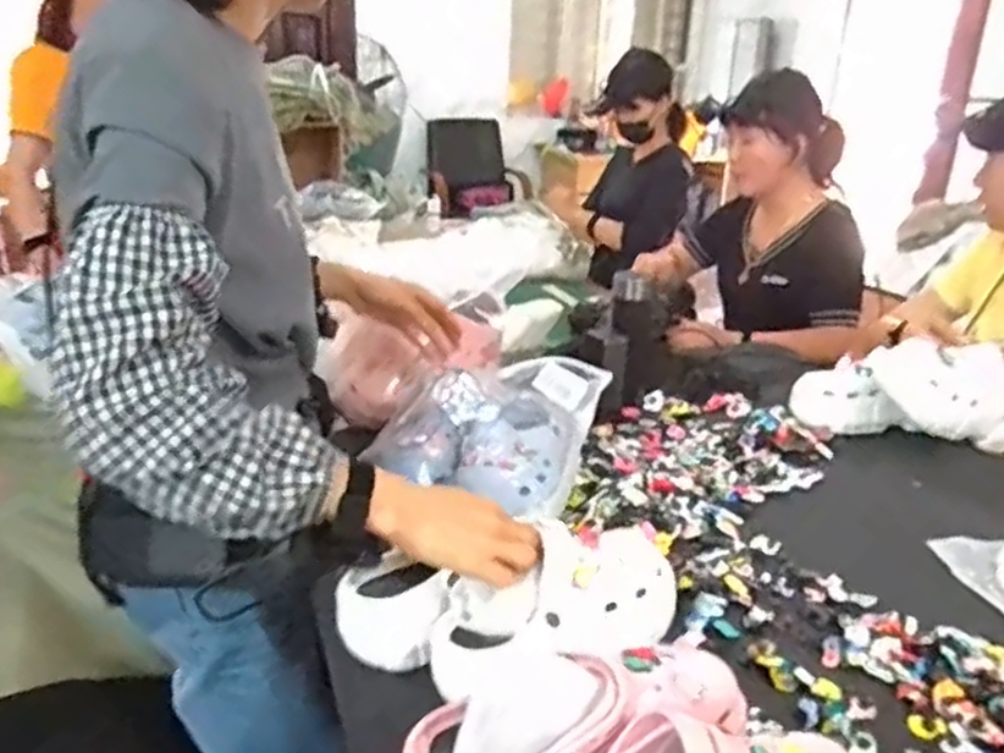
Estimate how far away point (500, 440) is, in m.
0.98
